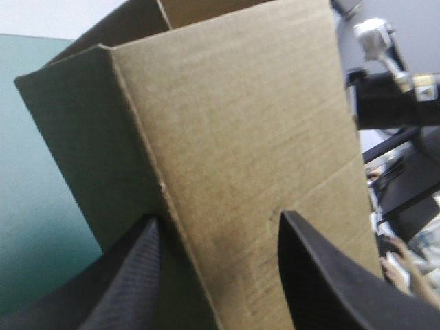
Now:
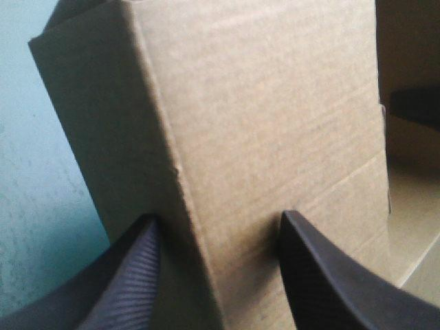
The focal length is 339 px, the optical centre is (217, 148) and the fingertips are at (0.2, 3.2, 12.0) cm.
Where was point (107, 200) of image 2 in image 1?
[99, 218]
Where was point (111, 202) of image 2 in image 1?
[103, 219]
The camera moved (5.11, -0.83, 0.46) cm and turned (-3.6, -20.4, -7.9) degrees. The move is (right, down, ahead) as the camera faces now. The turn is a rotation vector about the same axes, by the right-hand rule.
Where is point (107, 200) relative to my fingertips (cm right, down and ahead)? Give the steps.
In image 1: (99, 218)
Lens distortion: small
With the camera's turn undone = (99, 218) rotated by (3.6, 20.4, 7.9) degrees = (218, 185)
Parallax in x = 218 - 107 = 111 px
Pixels from centre = 218 - 217 = 1 px
Depth = (focal length * move right - pixels from centre * move ahead) / parallax = (339 * 5.11 - 1 * 0.46) / 111 = (1732.29 - 0.46) / 111 = 1731.83 / 111 = 15.6 cm
Right of the camera = (x - centre x) * depth / focal length = (107 - 217) * 15.6 / 339 = -5.1 cm
Down from the camera = (y - centre y) * depth / focal length = (200 - 148) * 15.6 / 339 = 2.4 cm
Offset = (right, down, depth) - fingertips = (-5.1, 2.4, 15.6) - (0.2, 3.2, 12.0) = (-5.3, -0.8, 3.6) cm
Between the fingers? no
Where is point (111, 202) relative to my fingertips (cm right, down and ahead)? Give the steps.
In image 1: (103, 219)
Lens distortion: small
With the camera's turn undone = (103, 219) rotated by (3.6, 20.4, 7.9) degrees = (221, 186)
Parallax in x = 221 - 111 = 110 px
Pixels from centre = 221 - 217 = 4 px
Depth = (focal length * move right - pixels from centre * move ahead) / parallax = (339 * 5.11 - 4 * 0.46) / 110 = (1732.29 - 1.84) / 110 = 1730.45 / 110 = 15.7 cm
Right of the camera = (x - centre x) * depth / focal length = (111 - 217) * 15.7 / 339 = -4.9 cm
Down from the camera = (y - centre y) * depth / focal length = (202 - 148) * 15.7 / 339 = 2.5 cm
Offset = (right, down, depth) - fingertips = (-4.9, 2.5, 15.7) - (0.2, 3.2, 12.0) = (-5.1, -0.7, 3.7) cm
Between the fingers? no
